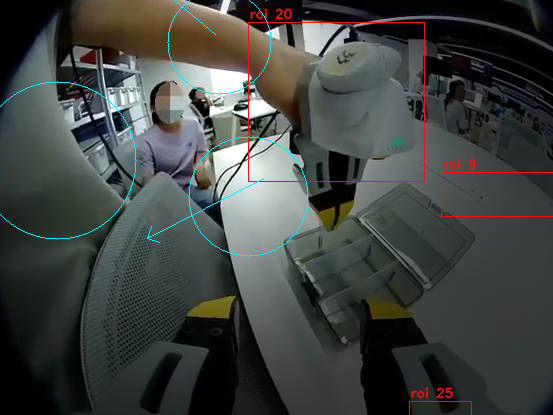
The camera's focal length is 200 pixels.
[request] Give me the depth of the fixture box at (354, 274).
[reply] ~260 millimeters
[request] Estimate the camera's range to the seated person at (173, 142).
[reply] ~1007 millimeters
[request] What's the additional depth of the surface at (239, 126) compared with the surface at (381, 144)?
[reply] ~2094 millimeters
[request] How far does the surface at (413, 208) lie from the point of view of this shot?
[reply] ~265 millimeters
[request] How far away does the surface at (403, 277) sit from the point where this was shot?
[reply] ~200 millimeters
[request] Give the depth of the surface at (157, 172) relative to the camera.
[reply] ~991 millimeters
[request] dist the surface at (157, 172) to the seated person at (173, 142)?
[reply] ~198 millimeters
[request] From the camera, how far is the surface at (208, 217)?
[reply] ~368 millimeters
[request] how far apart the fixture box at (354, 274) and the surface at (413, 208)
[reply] ~144 millimeters
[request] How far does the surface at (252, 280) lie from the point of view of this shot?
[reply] ~282 millimeters
